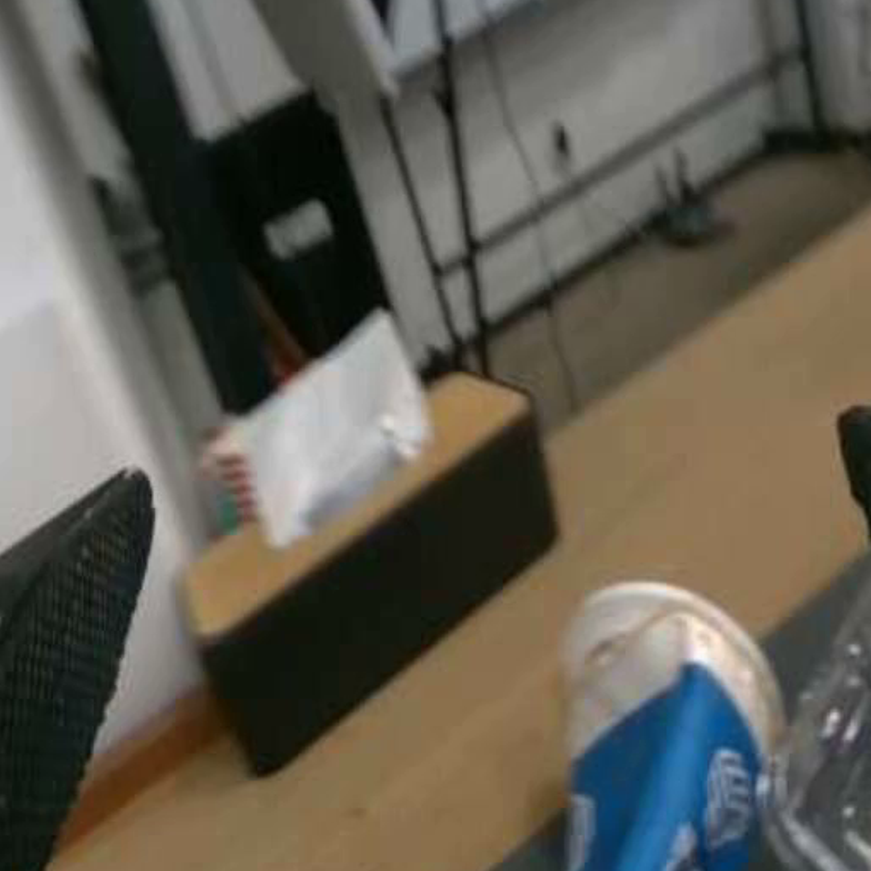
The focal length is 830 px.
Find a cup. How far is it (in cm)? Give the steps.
Location: (660, 795)
Endpoints: (567, 779), (761, 812)
Apparent size = √((761 - 567)² + (812 - 779)²) = 197 px
Real size ≈ 7.4 cm
Distance from the camera = focal length × real size / apparent size = 830 × 7.4 / 197 = 31.2 cm
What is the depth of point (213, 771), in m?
0.502
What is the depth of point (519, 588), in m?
0.529
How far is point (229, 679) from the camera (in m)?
0.466
